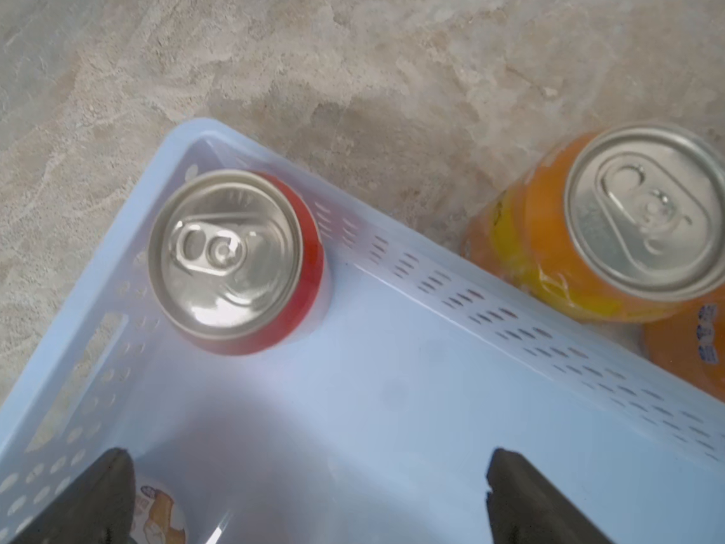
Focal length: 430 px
- Were this image turned on its side clockwise, would the red aluminium can @ (240, 280) be shown below or above the orange aluminium can @ (617, 232)?
- Above.
- Suppose the robot spins its wrist half a turn around the camera's viewing axis. Would the orange aluminium can @ (617, 232) then appear right or left of the red aluminium can @ (240, 280)?
- Left.
